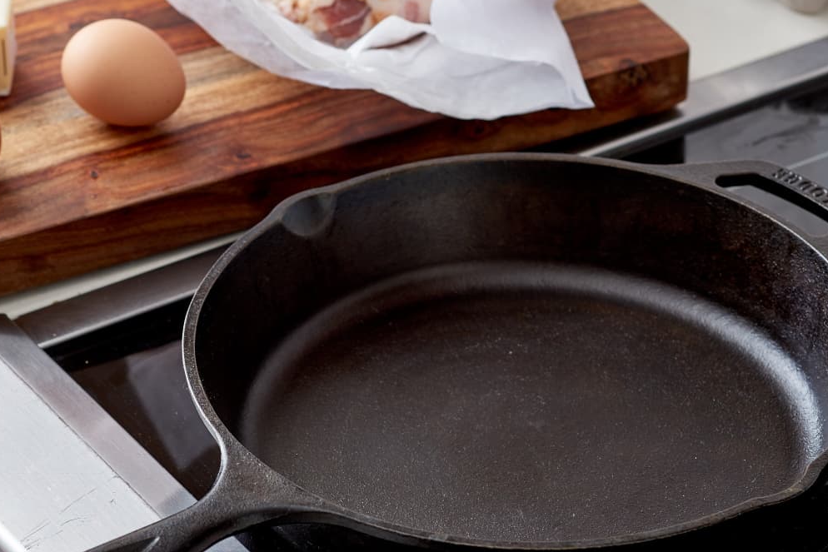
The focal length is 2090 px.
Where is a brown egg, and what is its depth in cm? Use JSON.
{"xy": [122, 72], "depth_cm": 97.5}
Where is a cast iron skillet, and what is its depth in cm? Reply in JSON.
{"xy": [508, 360], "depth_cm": 89.0}
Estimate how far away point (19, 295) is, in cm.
94.3
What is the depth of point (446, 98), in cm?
101.4
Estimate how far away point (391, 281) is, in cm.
92.7
